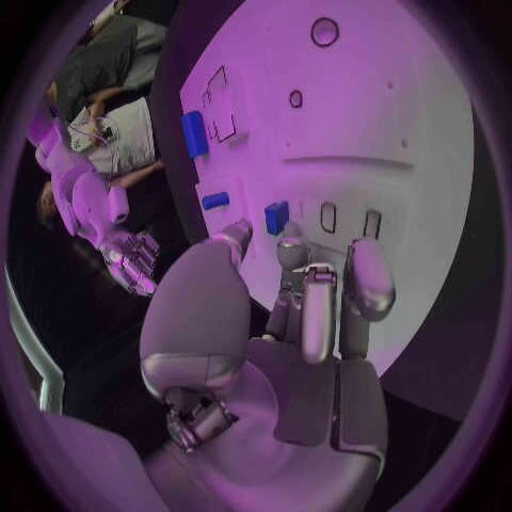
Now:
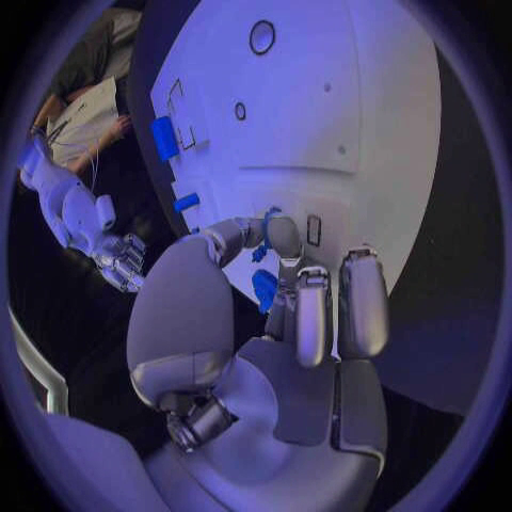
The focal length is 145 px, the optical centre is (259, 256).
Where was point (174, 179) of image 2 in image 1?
[198, 181]
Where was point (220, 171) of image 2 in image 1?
[259, 166]
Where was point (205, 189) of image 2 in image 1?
[236, 188]
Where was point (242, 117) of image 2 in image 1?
[297, 105]
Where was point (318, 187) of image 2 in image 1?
[378, 180]
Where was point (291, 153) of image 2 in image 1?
[353, 143]
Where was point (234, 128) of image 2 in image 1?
[286, 117]
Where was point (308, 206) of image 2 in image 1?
[367, 201]
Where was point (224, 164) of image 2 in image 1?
[266, 158]
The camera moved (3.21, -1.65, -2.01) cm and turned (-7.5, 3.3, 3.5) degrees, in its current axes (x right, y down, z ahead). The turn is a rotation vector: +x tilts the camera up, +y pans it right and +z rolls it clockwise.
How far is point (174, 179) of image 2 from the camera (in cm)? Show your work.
Same point in image 1: (198, 181)
Lens distortion: too large to triangulate
Estimated depth ≈ 25.8 cm
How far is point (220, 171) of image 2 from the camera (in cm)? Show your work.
Same point in image 1: (259, 166)
Lens distortion: too large to triangulate
Estimated depth ≈ 15.2 cm
